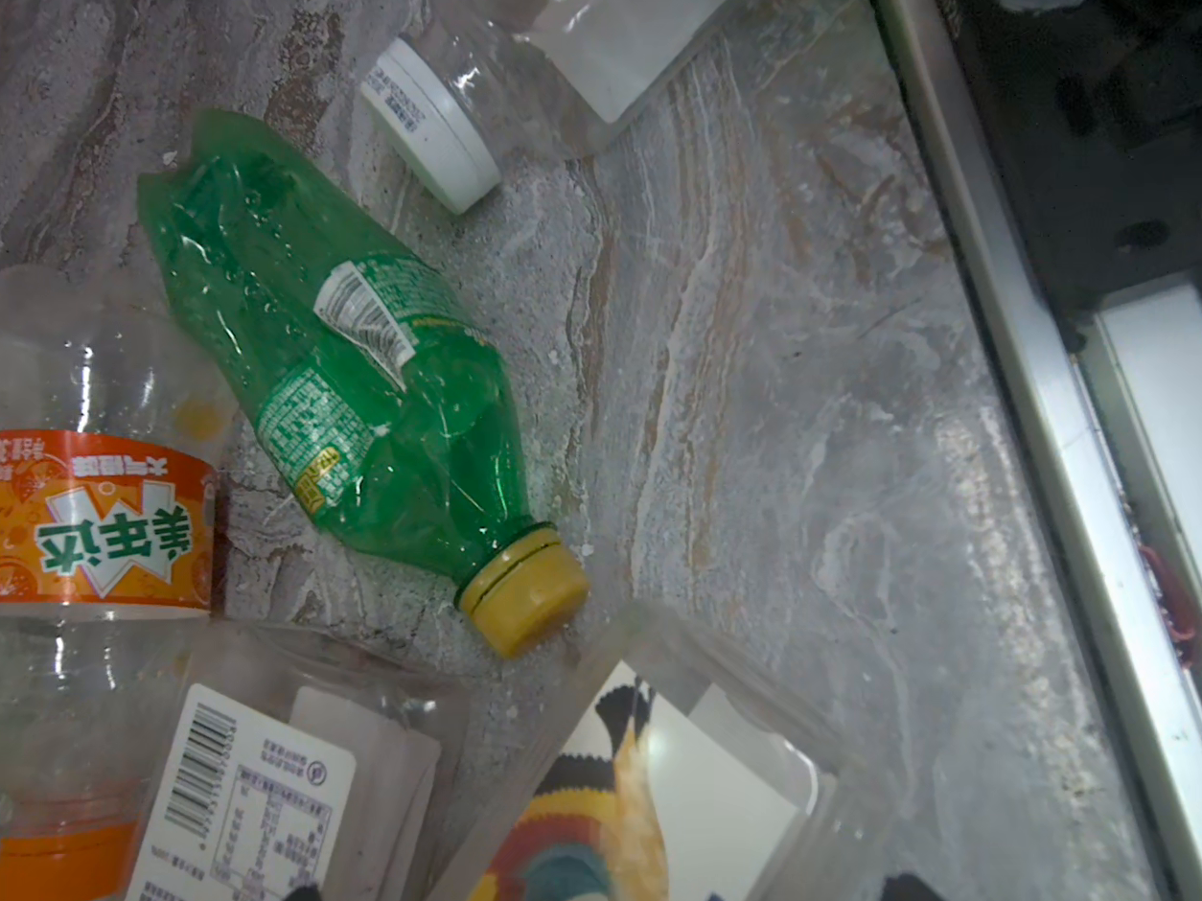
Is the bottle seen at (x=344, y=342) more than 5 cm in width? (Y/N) Y
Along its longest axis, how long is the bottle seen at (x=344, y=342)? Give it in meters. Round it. around 0.16 m
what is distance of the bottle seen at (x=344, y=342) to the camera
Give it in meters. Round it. around 0.16 m
